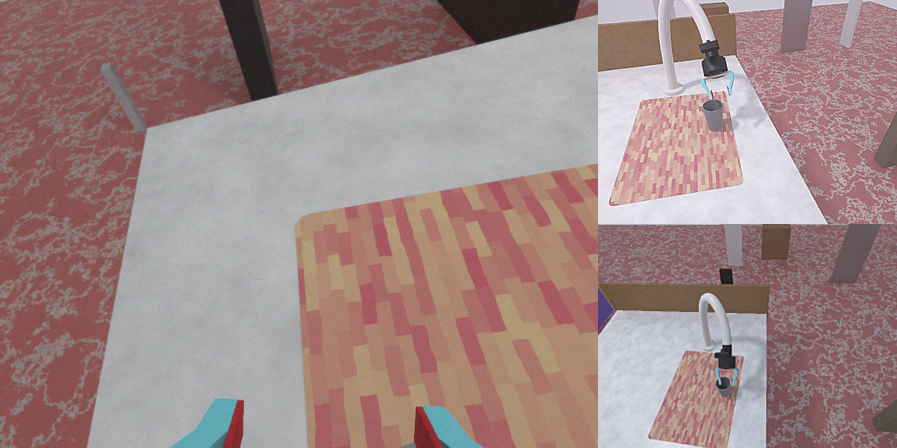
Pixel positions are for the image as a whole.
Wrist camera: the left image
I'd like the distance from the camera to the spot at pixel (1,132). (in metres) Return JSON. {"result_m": 2.3}
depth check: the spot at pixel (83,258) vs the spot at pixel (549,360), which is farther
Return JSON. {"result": "spot at pixel (83,258)"}
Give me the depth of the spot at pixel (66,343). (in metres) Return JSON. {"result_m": 1.3}
